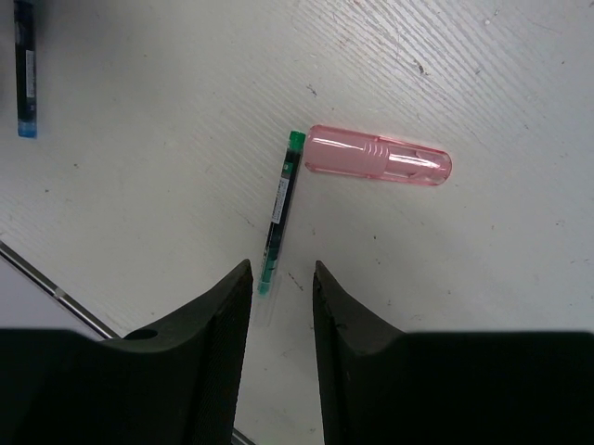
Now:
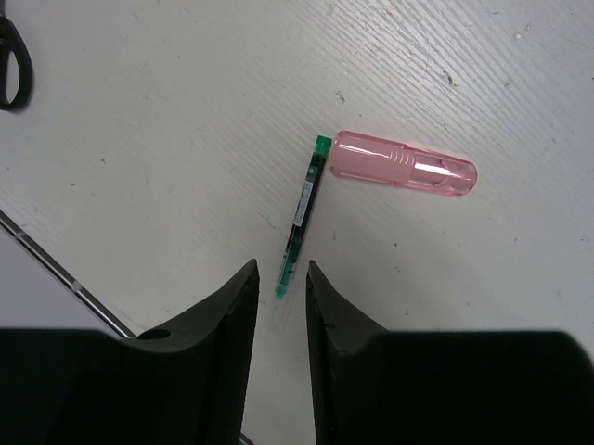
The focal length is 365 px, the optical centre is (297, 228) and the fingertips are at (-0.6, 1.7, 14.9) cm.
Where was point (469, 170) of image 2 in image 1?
[443, 159]
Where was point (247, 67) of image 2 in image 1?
[215, 63]
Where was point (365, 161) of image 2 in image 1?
[339, 155]
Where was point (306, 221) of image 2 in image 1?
[284, 218]
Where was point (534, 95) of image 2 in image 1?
[505, 82]
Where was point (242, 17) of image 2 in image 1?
[207, 11]
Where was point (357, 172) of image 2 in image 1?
[332, 167]
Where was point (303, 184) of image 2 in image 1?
[279, 181]
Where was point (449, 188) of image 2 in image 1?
[425, 179]
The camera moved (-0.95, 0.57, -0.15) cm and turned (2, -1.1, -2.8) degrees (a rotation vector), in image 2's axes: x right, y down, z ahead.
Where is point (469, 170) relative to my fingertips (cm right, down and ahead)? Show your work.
Same point in image 1: (443, 159)
Lens distortion: small
With the camera's turn undone = (443, 159) rotated by (-2, 1.1, 2.8) degrees = (453, 179)
Shift in x = 453 - 469 = -16 px
Pixels from centre = 453 - 297 = 156 px
Depth = (focal length * move right - pixels from centre * move ahead) / shift = (365 * (-0.95) - 156 * (-0.15)) / (-16) = (-346.75 - (-23.4)) / (-16) = -323.35 / (-16) = 20.2 cm
Right of the camera = (x - centre x) * depth / focal length = (469 - 297) * 20.2 / 365 = 9.5 cm
Down from the camera = (y - centre y) * depth / focal length = (170 - 228) * 20.2 / 365 = -3.2 cm
From the fingertips = (right, down, depth) - fingertips = (9.5, -3.2, 20.2) - (-0.6, 1.7, 14.9) = (10.1, -4.9, 5.3) cm
Between the fingers? no
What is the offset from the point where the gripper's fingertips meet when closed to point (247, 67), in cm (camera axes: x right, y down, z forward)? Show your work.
Same point in image 1: (215, 63)
Lens distortion: small
With the camera's turn undone = (215, 63) rotated by (-2, 1.1, 2.8) degrees = (231, 75)
Shift in x = 231 - 247 = -16 px
Pixels from centre = 231 - 297 = -66 px
Depth = (focal length * move right - pixels from centre * move ahead) / shift = (365 * (-0.95) - (-66) * (-0.15)) / (-16) = (-346.75 - 9.9) / (-16) = -356.65 / (-16) = 22.3 cm
Right of the camera = (x - centre x) * depth / focal length = (247 - 297) * 22.3 / 365 = -3.1 cm
Down from the camera = (y - centre y) * depth / focal length = (67 - 228) * 22.3 / 365 = -9.8 cm
From the fingertips = (right, down, depth) - fingertips = (-3.1, -9.8, 22.3) - (-0.6, 1.7, 14.9) = (-2.5, -11.5, 7.4) cm
Between the fingers? no
